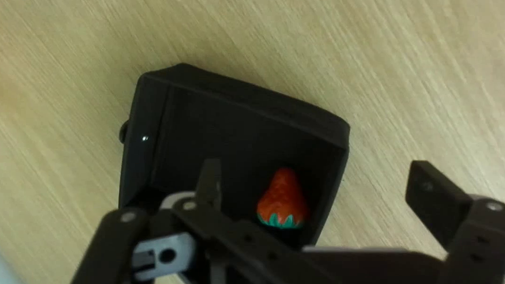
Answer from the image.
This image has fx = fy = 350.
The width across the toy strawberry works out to 4.3 centimeters.
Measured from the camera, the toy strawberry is 30.2 centimeters away.
